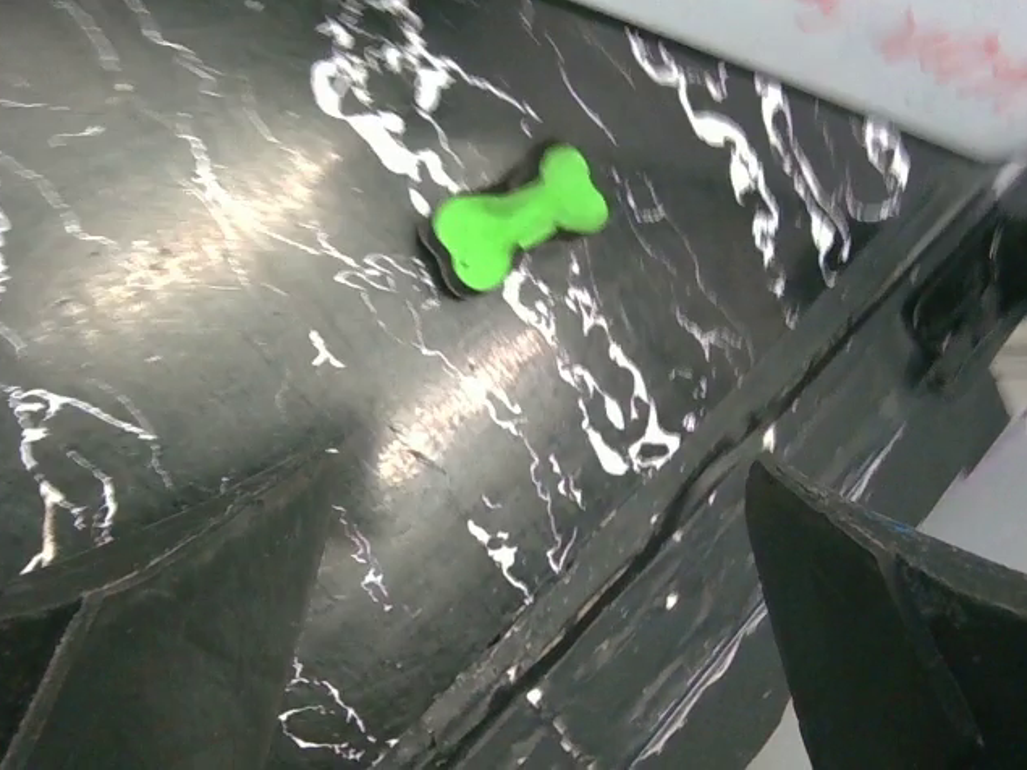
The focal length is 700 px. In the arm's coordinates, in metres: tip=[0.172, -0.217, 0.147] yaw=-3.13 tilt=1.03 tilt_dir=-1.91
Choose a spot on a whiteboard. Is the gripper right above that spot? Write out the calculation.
Whiteboard: at (993, 70)
Spot straight below the gripper: (368, 454)
Error right in the picture ≈ 0.230 m
Error up in the picture ≈ 0.160 m
Picture right, in the arm's axes = (cos(yaw), sin(yaw)) = (cos(-3.13), sin(-3.13)) = (-1.000, -0.012)
Picture up, in the arm's axes = (-sin(yaw), cos(yaw)) = (0.012, -1.000)
Move = error right * picture right + error up * picture up = 0.230 * (-1.000, -0.012) + 0.160 * (0.012, -1.000) = (-0.228, -0.163) m
Target = tip + move = (0.172, -0.217) + (-0.228, -0.163) = (-0.056, -0.380) m
Length of the move = sqrt((-0.228)^2 + (-0.163)^2) = 0.280 m
Lined up (within 0.02 m)? 0.280 >= 0.02, so no
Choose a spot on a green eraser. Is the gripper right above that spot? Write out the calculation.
Green eraser: at (489, 224)
Spot straight below the gripper: (368, 454)
Error right in the picture ≈ 0.036 m
Error up in the picture ≈ 0.086 m
Picture right, in the arm's axes = (cos(yaw), sin(yaw)) = (cos(-3.13), sin(-3.13)) = (-1.000, -0.012)
Picture up, in the arm's axes = (-sin(yaw), cos(yaw)) = (0.012, -1.000)
Move = error right * picture right + error up * picture up = 0.036 * (-1.000, -0.012) + 0.086 * (0.012, -1.000) = (-0.035, -0.086) m
Target = tip + move = (0.172, -0.217) + (-0.035, -0.086) = (0.137, -0.303) m
Length of the move = sqrt((-0.035)^2 + (-0.086)^2) = 0.093 m
Lined up (within 0.02 m)? 0.093 >= 0.02, so no
